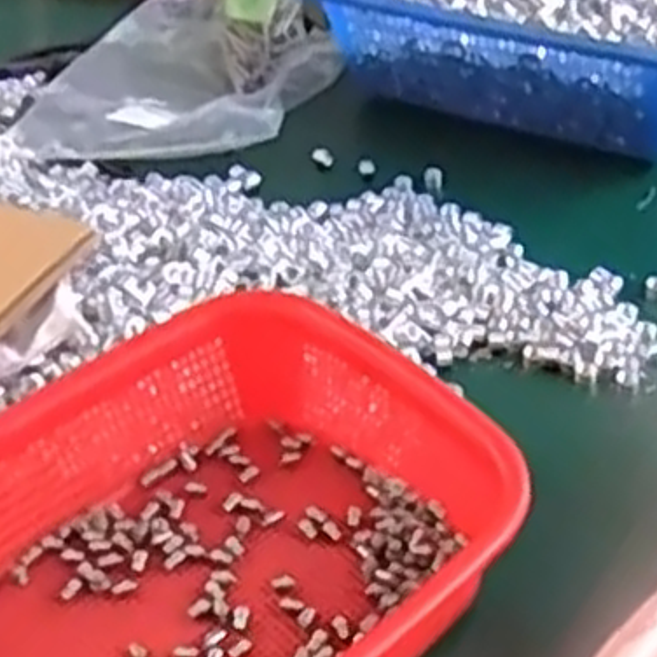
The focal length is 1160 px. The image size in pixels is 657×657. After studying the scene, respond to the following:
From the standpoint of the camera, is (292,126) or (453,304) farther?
(292,126)

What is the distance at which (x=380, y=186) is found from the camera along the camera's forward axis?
783 millimetres

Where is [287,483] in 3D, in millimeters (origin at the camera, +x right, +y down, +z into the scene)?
(-20, 76, 569)

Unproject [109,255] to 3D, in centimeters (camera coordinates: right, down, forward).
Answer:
(-13.1, -4.3, 71.9)

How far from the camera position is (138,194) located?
78.2 centimetres

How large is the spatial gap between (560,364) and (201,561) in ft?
0.745

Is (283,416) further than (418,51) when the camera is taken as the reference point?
No

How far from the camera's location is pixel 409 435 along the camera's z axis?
59.0 cm

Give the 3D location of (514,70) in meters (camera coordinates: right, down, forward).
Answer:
(0.122, -0.168, 0.769)

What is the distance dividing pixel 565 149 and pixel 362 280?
229 mm

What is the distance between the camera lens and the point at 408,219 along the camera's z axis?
738mm

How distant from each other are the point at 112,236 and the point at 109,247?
0.014 meters

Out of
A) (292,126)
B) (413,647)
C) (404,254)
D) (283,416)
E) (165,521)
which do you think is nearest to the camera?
(413,647)

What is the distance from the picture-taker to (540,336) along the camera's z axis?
0.645 m

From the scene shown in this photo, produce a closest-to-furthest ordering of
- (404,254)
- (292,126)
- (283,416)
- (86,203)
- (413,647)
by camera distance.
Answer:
(413,647) → (283,416) → (404,254) → (86,203) → (292,126)

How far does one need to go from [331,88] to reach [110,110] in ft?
0.525

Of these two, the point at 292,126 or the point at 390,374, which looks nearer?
the point at 390,374

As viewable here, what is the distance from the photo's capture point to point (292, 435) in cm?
59.3

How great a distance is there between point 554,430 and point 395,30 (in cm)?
33.7

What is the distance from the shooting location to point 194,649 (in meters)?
0.499

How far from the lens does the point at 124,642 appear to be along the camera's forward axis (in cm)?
50.7

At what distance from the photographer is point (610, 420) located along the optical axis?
0.603 m

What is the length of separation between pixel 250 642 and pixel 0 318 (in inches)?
9.57
